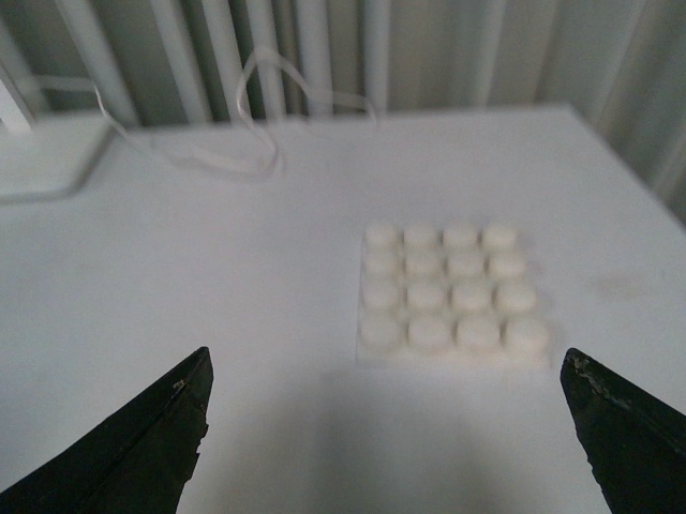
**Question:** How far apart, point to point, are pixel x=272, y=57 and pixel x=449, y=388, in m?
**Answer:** 0.408 meters.

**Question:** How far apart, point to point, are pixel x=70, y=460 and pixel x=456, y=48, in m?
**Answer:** 0.578 meters.

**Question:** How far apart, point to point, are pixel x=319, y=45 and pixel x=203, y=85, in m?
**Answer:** 0.159 meters.

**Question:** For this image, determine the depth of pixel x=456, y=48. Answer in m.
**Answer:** 0.527 meters.

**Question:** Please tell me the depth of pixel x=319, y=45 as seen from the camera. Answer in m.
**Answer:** 0.482 meters.

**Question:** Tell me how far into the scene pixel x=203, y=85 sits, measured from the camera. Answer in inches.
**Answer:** 21.0 inches.

